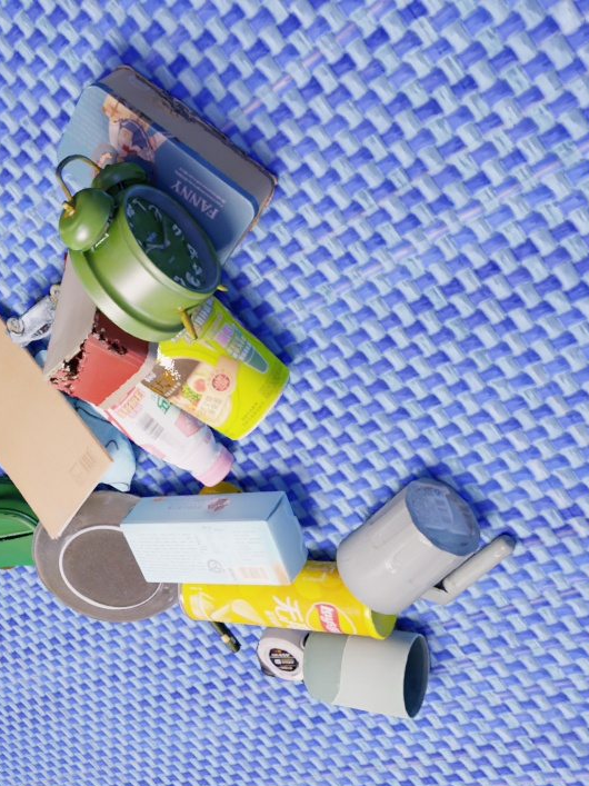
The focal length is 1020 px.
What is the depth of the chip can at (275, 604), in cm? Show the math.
Opposite edges: (180, 593), (395, 615)
Real size across the view: about 21.5 cm
Size in pixels = sqrt((395 - 180)^2 + (615 - 593)^2) = 216 px
Distance from the camera = focal length * real size / size in pixels = 1020 * 21.5 / 216 = 101.5 cm
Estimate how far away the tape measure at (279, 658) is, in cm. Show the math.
Opposite edges: (282, 628), (282, 679)
Real size across the view: about 5.4 cm
Size in pixels = 679 - 628 = 51 px
Distance from the camera = focal length * real size / size in pixels = 1020 * 5.4 / 51 = 108.0 cm
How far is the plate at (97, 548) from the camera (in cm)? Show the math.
Opposite edges: (90, 493), (145, 619)
Real size across the view: about 14.8 cm
Size in pixels = sqrt((145 - 90)^2 + (619 - 493)^2) = 137 px
Distance from the camera = focal length * real size / size in pixels = 1020 * 14.8 / 137 = 110.2 cm
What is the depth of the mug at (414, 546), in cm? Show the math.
Opposite edges: (357, 600), (469, 504)
Real size across the view: about 13.1 cm
Size in pixels = sqrt((469 - 357)^2 + (600 - 504)^2) = 148 px
Distance from the camera = focal length * real size / size in pixels = 1020 * 13.1 / 148 = 90.3 cm
